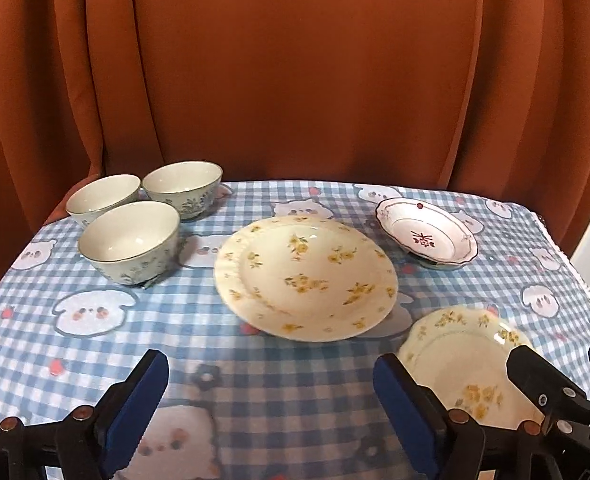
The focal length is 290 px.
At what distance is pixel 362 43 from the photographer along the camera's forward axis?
0.402 meters

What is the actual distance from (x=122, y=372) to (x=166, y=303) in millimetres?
96

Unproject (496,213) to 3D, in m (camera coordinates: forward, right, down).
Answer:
(0.571, 0.478, -0.076)

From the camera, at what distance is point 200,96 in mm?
435

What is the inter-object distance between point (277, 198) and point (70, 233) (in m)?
0.374

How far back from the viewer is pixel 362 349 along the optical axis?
272mm

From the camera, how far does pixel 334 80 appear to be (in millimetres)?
445

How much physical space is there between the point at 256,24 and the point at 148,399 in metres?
0.494

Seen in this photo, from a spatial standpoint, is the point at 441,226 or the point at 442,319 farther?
the point at 441,226

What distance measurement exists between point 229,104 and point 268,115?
2.80 inches

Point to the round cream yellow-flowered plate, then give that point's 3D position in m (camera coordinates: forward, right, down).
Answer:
[306,277], at (0.343, 0.013, 0.044)

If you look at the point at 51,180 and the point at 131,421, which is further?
the point at 51,180

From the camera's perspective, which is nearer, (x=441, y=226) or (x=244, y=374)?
(x=244, y=374)

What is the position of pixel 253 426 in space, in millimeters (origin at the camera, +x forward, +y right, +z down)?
(200, -32, 150)

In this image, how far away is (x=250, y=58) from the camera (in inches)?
15.99

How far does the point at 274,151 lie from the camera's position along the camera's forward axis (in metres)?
0.526

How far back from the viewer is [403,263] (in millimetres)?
394

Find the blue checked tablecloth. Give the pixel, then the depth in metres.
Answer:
[191, 322], 0.281 metres

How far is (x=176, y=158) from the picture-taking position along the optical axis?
1.664 ft
